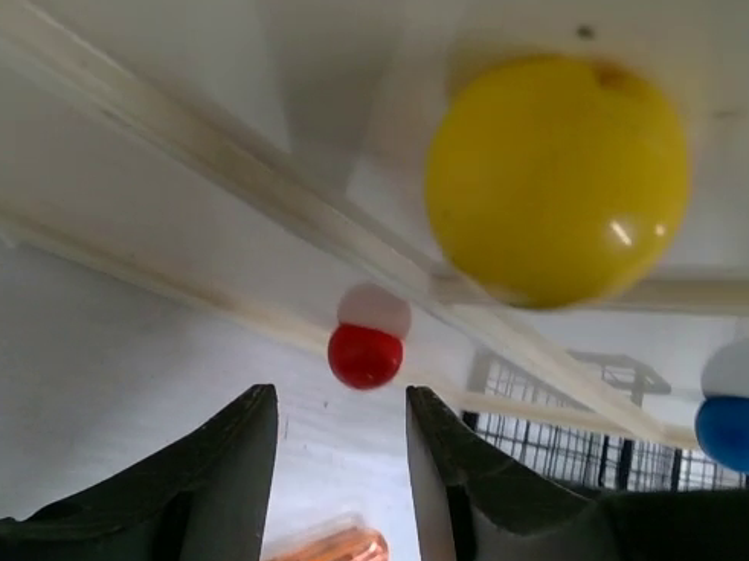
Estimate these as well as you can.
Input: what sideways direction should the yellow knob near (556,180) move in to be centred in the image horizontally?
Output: left
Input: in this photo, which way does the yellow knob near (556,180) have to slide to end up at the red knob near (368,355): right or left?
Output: left
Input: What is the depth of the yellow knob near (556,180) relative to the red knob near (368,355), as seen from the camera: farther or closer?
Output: closer
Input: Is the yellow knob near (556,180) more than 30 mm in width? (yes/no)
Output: no
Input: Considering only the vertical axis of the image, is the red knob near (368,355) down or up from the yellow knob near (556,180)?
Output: down
